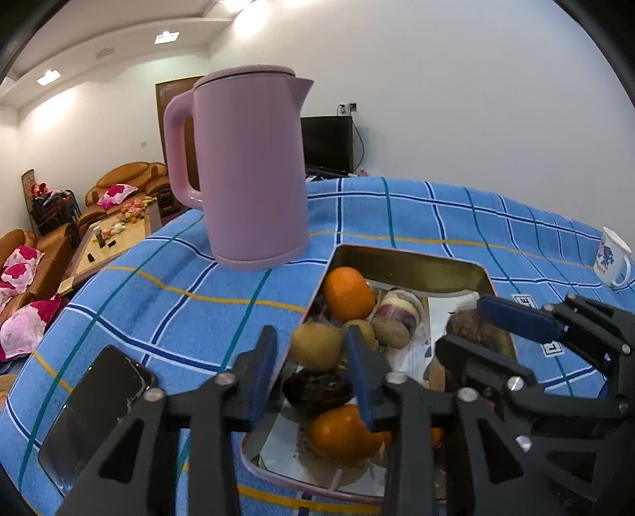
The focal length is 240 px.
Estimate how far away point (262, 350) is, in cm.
9.8
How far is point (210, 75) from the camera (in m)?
0.169
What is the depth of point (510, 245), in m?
0.304
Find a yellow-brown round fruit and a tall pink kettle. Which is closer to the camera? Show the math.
Yellow-brown round fruit: at (316, 343), depth ≈ 11.3 cm
Tall pink kettle: at (245, 110), depth ≈ 19.1 cm
Comparison: 11.3 < 19.1
Answer: yellow-brown round fruit
